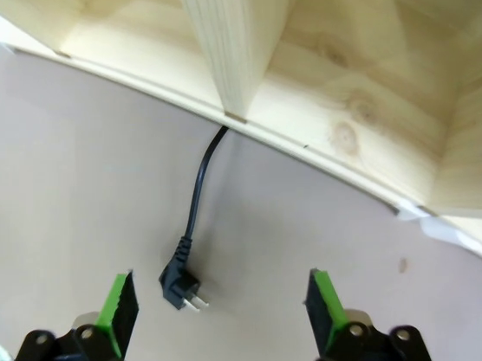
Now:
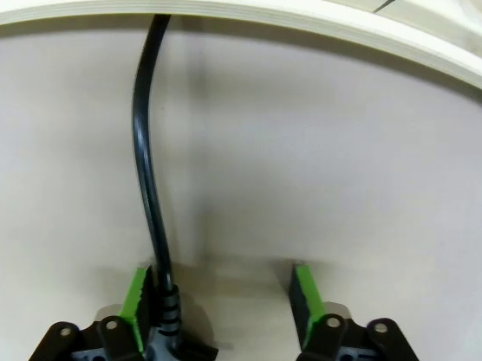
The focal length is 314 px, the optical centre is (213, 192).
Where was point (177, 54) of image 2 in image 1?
[231, 140]
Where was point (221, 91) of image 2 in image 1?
[244, 163]
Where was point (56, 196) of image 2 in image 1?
[152, 183]
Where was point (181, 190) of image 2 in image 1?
[213, 199]
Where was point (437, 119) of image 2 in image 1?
[347, 204]
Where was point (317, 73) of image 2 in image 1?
[289, 167]
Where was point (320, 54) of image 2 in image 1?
[293, 158]
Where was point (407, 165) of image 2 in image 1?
[323, 222]
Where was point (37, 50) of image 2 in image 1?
[168, 111]
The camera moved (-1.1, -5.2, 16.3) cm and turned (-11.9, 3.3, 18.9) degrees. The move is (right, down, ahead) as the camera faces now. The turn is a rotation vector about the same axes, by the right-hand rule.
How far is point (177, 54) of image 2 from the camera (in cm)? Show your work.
Match in image 1: (231, 140)
Lens distortion: too large to triangulate
Depth by eye ≈ 12.9 cm
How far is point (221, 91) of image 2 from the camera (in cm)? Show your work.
Match in image 1: (244, 163)
Lens distortion: small
With the camera's turn undone = (244, 163) rotated by (11.9, -3.3, -18.9) degrees = (205, 90)
Shift in x = 205 - 221 = -16 px
Pixels from centre = 205 - 213 = -8 px
Depth = (focal length · move right - pixels from centre · move ahead) / shift = (314 · (-1.1) - (-8) · 16.3) / (-16) = (-345.4 - (-130.4)) / (-16) = -215 / (-16) = 13.4 cm
